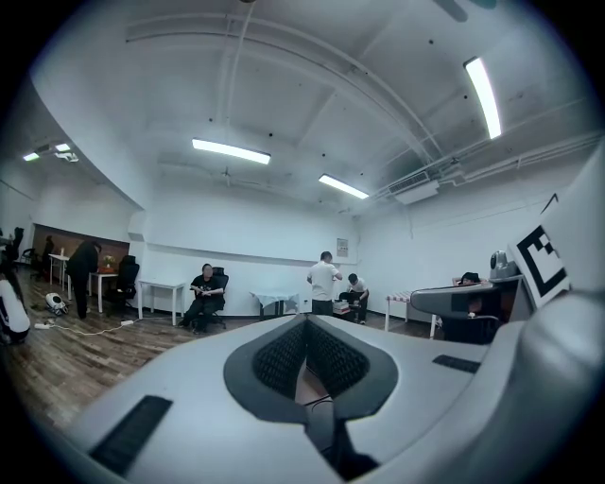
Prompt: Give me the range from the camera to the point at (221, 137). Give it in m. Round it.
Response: 2.14

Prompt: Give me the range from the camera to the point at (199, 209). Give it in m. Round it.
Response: 2.93

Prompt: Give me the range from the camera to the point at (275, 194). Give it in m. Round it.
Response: 3.85

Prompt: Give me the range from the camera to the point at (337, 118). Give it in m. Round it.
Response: 1.97

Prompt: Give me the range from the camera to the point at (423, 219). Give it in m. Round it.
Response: 3.06

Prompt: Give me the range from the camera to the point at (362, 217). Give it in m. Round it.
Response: 4.85

